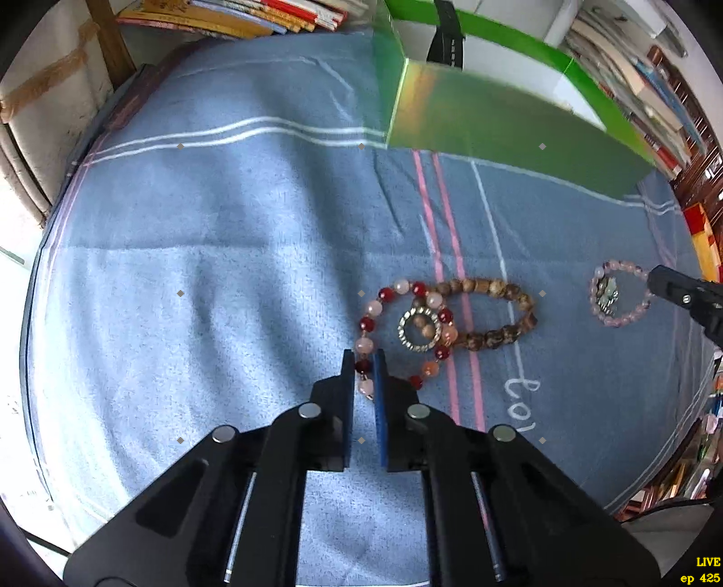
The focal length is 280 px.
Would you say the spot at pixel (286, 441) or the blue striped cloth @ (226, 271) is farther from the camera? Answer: the blue striped cloth @ (226, 271)
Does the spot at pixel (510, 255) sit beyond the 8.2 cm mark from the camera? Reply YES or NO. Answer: YES
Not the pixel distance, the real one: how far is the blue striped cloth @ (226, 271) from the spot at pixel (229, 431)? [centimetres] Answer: around 10.0 cm
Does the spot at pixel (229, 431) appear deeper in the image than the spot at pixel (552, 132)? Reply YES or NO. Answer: NO
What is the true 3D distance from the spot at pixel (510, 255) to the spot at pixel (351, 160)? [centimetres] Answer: around 12.2 cm
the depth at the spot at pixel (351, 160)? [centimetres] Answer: around 17.2 cm
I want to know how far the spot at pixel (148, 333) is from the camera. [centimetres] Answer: around 12.8 cm
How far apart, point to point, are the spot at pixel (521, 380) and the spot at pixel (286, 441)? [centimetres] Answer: around 13.7 cm
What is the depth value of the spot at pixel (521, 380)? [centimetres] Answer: around 13.8 cm
